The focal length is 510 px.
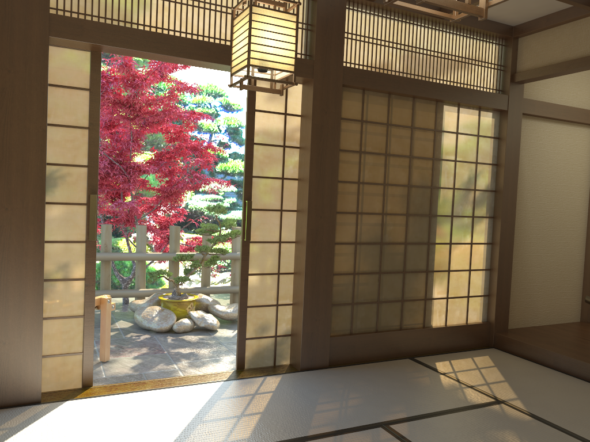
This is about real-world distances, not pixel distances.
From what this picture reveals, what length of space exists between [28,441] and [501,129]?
443 centimetres

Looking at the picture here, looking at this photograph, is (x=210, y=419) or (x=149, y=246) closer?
(x=210, y=419)

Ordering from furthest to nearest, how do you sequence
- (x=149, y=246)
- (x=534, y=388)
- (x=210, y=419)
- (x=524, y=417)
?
(x=149, y=246)
(x=534, y=388)
(x=524, y=417)
(x=210, y=419)

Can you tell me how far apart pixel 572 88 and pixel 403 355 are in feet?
10.6

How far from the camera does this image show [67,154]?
3310mm

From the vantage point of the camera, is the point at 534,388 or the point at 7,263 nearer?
the point at 7,263

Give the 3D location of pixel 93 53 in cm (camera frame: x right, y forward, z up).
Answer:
(-131, 333, 109)

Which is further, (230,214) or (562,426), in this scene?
(230,214)

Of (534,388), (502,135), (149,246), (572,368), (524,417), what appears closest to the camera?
(524,417)

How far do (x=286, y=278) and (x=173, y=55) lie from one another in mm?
1847

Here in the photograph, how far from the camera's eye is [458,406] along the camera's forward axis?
3.38 meters

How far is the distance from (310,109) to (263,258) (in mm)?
1196

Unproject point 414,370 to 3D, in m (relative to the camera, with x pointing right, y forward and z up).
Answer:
(0.94, 4.04, -1.19)

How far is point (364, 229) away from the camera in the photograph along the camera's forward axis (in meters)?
4.23

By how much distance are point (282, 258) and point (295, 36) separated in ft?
7.07

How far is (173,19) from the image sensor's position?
3.44 m

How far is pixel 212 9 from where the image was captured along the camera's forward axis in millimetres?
3554

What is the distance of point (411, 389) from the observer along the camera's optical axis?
364 centimetres

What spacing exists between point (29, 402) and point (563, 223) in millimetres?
5021

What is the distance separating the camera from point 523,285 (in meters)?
5.07

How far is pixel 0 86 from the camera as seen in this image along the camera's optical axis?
295 centimetres

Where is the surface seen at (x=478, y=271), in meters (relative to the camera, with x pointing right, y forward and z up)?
(1.73, 4.82, -0.48)

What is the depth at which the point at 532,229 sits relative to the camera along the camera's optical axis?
16.7 ft
